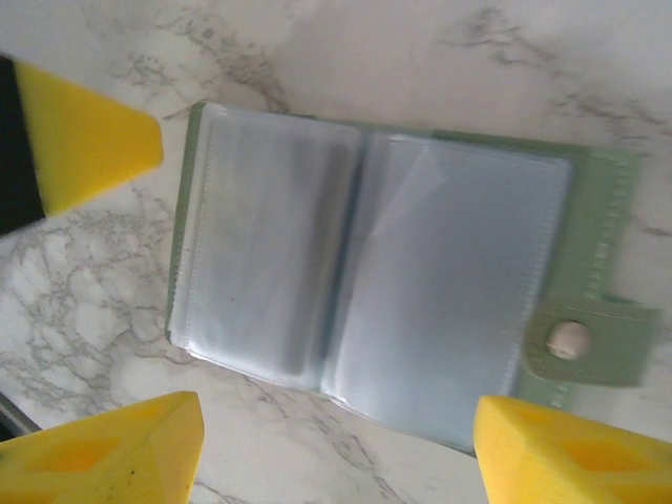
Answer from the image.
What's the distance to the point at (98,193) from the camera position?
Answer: Approx. 0.109 meters.
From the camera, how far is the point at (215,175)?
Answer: Approx. 0.151 meters.
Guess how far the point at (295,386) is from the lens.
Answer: Approx. 0.155 meters.
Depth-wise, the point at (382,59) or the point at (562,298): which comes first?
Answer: The point at (562,298).
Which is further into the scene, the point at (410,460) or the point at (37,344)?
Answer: The point at (37,344).
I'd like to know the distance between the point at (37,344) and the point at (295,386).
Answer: Approx. 0.179 meters.
